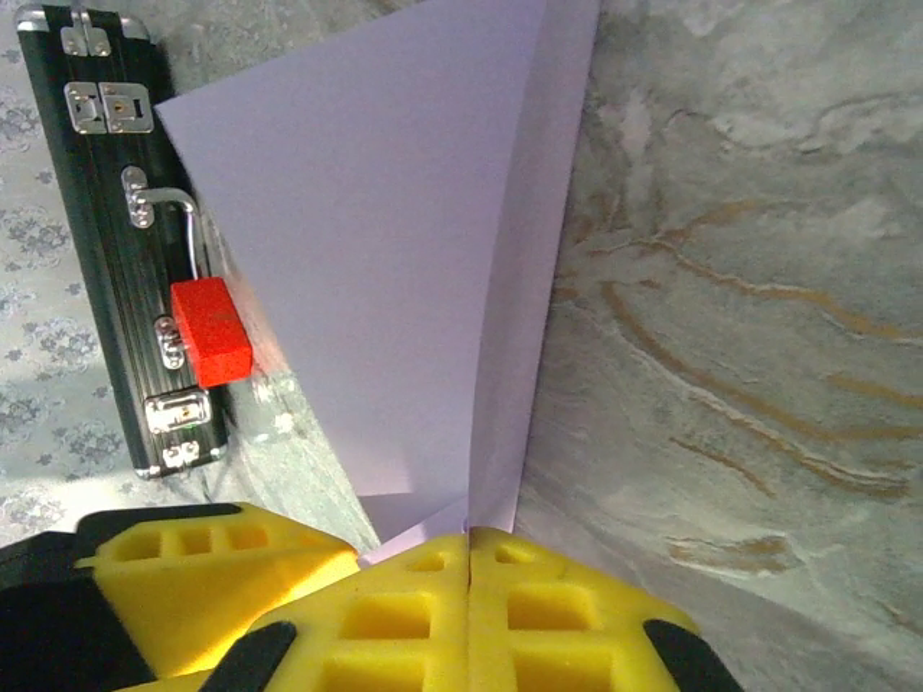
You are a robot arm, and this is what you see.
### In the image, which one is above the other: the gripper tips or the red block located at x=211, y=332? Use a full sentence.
In the image, the red block located at x=211, y=332 is above the gripper tips.

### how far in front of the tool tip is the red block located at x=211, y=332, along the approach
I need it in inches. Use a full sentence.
The remaining forward travel before the fingers are even with the red block located at x=211, y=332 is 9.0 inches.

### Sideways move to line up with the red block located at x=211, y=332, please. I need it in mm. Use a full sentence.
Lining my fingers up with the red block located at x=211, y=332 takes a sideways move of 146 millimeters to the left.

